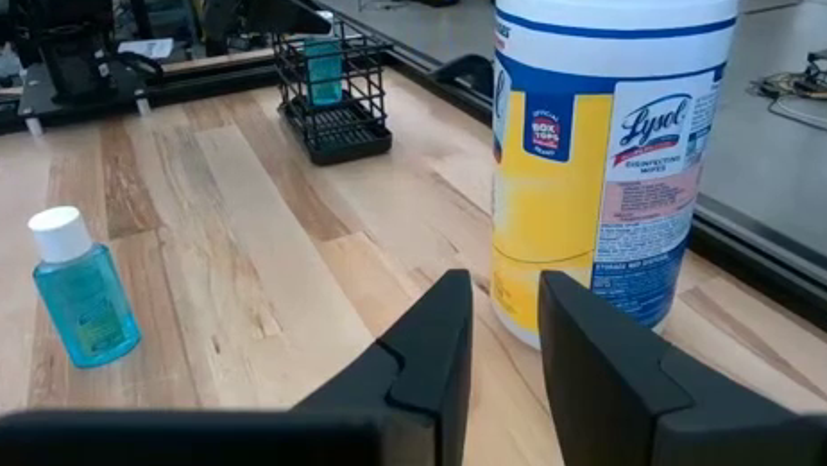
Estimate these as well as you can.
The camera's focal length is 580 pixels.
- Taking the white-lidded yellow tub at (614,120) as the fixed target, in which direction, right or left, must the white cap at (59,235) travel within the frame?
(A) right
(B) left
- A
- Is advancing the gripper 8 centimetres enough to take its fingertips past the white cap at (59,235)?
(A) No
(B) Yes
- A
- For moving the white-lidded yellow tub at (614,120) to the white cap at (59,235), state the direction in the image: up or down.
(A) down
(B) up
- A
- With a forward move of 30 centimetres, do the fingertips end up beyond where they'd be level with the white-lidded yellow tub at (614,120)?
(A) No
(B) Yes
- B
